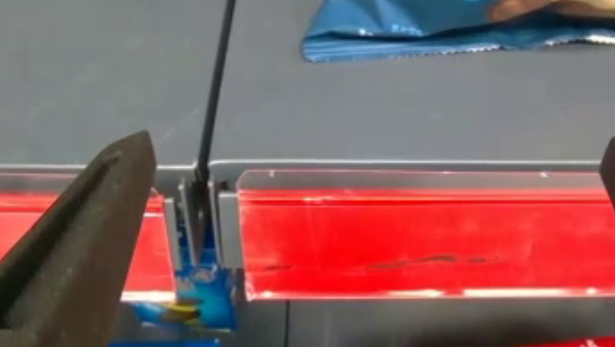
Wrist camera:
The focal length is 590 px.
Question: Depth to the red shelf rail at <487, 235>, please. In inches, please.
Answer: ~7.6 inches

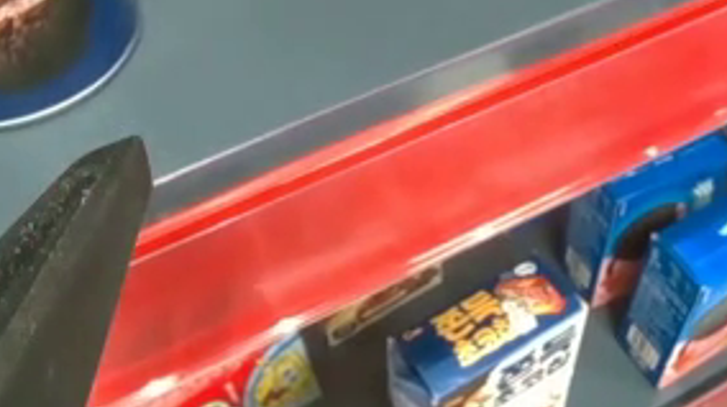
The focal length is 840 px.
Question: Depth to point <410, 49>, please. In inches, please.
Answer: ~8.9 inches

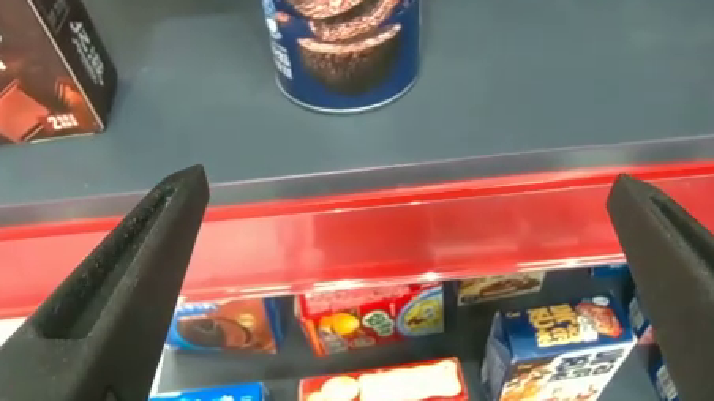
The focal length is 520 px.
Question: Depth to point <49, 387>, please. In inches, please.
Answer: ~2.8 inches

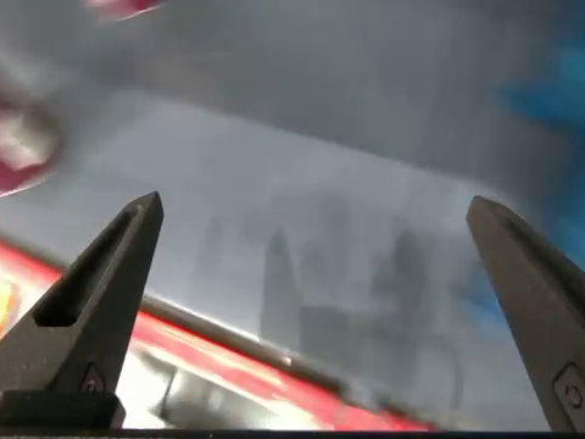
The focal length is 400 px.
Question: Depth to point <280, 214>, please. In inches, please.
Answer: ~10.2 inches

